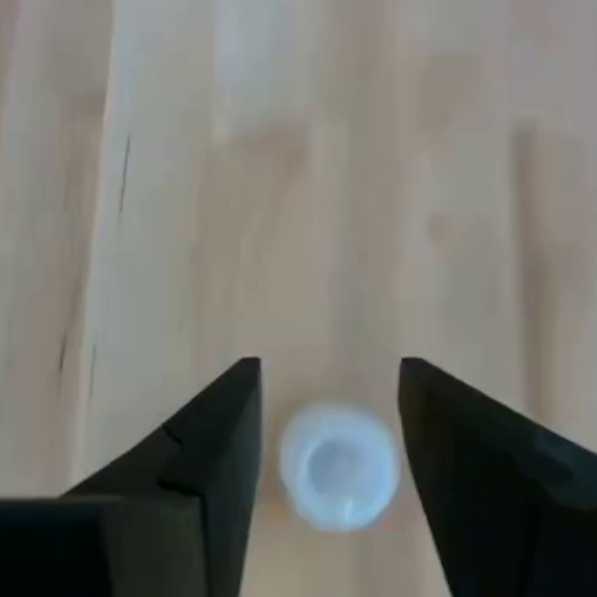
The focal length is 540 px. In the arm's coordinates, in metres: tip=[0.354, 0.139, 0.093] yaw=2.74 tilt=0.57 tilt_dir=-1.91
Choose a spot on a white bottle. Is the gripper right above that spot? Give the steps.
White bottle: pixel (337, 445)
Going straight down, the gripper lands at: (332, 398)
Offset right in the image ≈ 0.002 m
Offset up in the image ≈ -0.018 m
Image right, in the arm's axes = (cos(yaw), sin(yaw)) = (cos(2.74), sin(2.74)) = (-0.920, 0.391)
Image up, in the arm's axes = (-sin(yaw), cos(yaw)) = (-0.391, -0.920)
Move = offset right × image right + offset up × image up = 0.002 × (-0.920, 0.391) + (-0.018) × (-0.391, -0.920) = (0.005, 0.017) m
New position = tip + move = (0.354, 0.139) + (0.005, 0.017) = (0.359, 0.156) m
Length of the move = √(0.005² + 0.017²) = 0.018 m
Lined up (within 0.02 m)? 0.018 < 0.02, so yes
